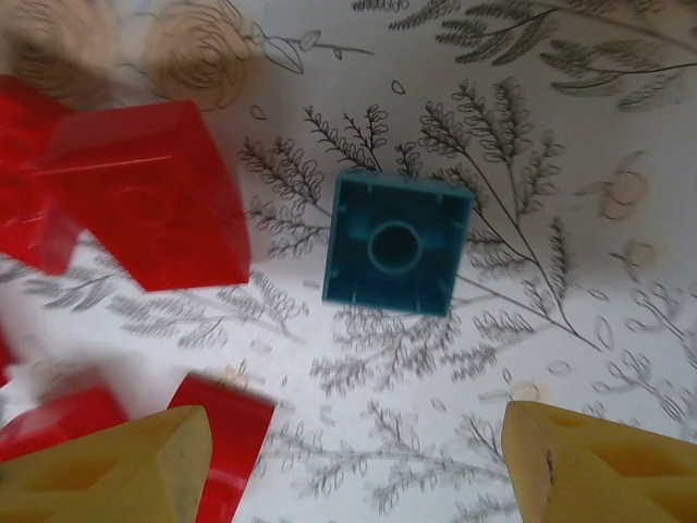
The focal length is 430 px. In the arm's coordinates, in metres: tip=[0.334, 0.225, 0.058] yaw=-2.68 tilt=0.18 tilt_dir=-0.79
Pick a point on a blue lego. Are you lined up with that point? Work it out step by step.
Blue lego: at (398, 236)
Where the gripper would land: (362, 339)
Gap right in the image ≈ 0.010 m
Gap up in the image ≈ 0.036 m
Image right, in the arm's axes = (cos(yaw), sin(yaw)) = (cos(-2.68), sin(-2.68)) = (-0.895, -0.445)
Image up, in the arm's axes = (-sin(yaw), cos(yaw)) = (0.445, -0.895)
Move = gap right · image right + gap up · image up = 0.010 · (-0.895, -0.445) + 0.036 · (0.445, -0.895) = (0.007, -0.037) m
New position = tip + move = (0.334, 0.225) + (0.007, -0.037) = (0.341, 0.188) m
Distance to move = √(0.007² + (-0.037)²) = 0.038 m
Lined up (within 0.02 m)? 0.038 ≥ 0.02, so no
